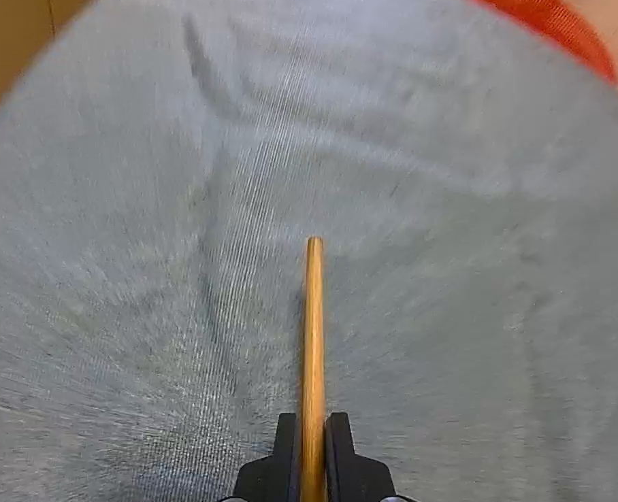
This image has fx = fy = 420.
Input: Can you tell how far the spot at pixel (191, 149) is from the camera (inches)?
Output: Its depth is about 7.5 in.
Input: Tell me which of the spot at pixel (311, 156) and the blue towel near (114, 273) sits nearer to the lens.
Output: That's the blue towel near (114, 273).
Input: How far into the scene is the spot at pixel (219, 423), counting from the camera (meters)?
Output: Its depth is about 0.134 m.
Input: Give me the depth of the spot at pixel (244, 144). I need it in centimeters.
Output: Somewhere near 19.9 cm.
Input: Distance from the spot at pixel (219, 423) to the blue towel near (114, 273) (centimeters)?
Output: 7.1 cm
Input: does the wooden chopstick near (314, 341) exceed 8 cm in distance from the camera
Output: Yes.
